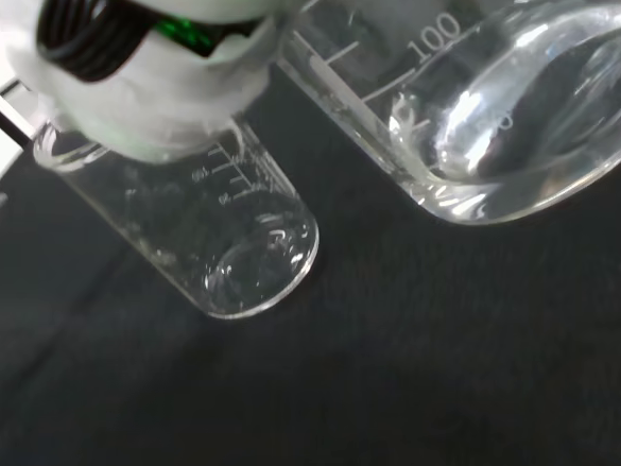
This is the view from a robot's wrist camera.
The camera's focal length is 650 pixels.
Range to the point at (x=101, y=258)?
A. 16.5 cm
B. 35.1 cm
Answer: B
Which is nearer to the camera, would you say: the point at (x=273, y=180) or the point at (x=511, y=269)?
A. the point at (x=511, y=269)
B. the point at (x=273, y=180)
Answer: A
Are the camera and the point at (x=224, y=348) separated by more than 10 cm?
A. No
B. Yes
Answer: B
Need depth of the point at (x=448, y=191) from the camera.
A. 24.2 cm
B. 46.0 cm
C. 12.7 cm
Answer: A
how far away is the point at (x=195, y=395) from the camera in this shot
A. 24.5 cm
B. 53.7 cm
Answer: A
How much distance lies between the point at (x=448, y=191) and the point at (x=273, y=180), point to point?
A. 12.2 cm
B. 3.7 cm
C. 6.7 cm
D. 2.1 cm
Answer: C
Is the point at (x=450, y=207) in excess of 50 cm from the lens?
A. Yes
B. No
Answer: B
